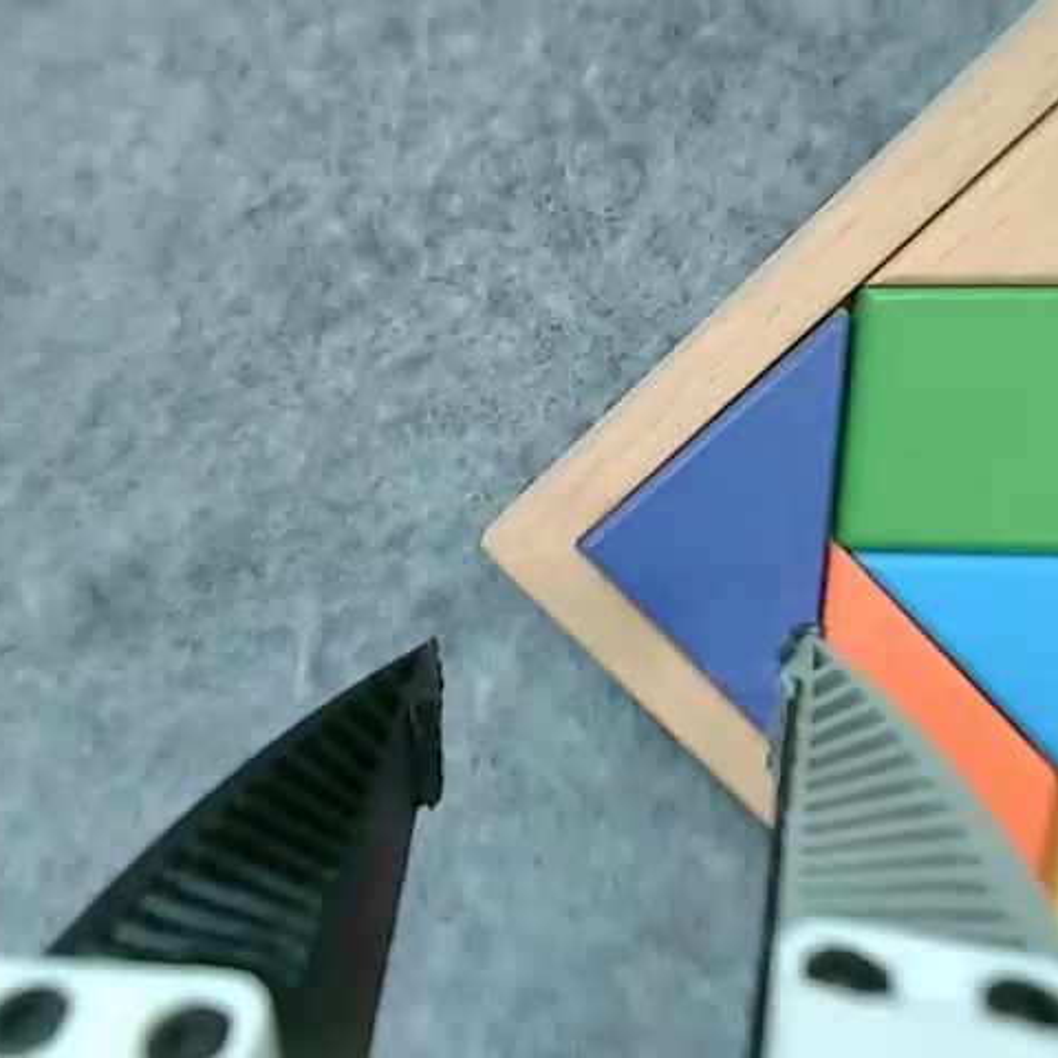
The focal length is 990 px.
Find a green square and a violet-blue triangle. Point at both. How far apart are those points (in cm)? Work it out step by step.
Green square: at (995, 422), depth ≈ 13.0 cm
Violet-blue triangle: at (741, 532), depth ≈ 13.9 cm
Offset across the image ≈ 3.4 cm
Depth offset = 13.9 - 13.0 = 0.9 cm
Distance = √(offset across the image² + depth offset²) = √(3.4² + 0.9²) = 3.5 cm
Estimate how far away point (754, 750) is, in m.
0.15
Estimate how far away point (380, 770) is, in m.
0.11
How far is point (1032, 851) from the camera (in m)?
0.15
